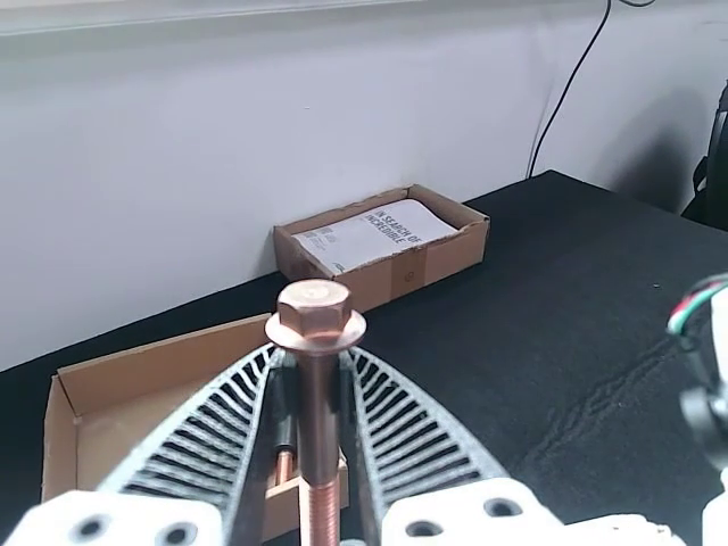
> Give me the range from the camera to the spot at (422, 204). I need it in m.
The estimated depth of the spot at (422, 204) from the camera is 0.564 m.
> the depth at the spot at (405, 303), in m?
The camera sees the spot at (405, 303) at a depth of 0.491 m.
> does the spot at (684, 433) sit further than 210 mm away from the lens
Yes.
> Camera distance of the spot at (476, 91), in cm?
Seen from the camera, the spot at (476, 91) lies at a depth of 58.3 cm.
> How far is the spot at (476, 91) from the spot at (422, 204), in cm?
A straight line from the spot at (476, 91) to the spot at (422, 204) would be 14.4 cm long.
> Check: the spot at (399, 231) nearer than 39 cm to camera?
No.
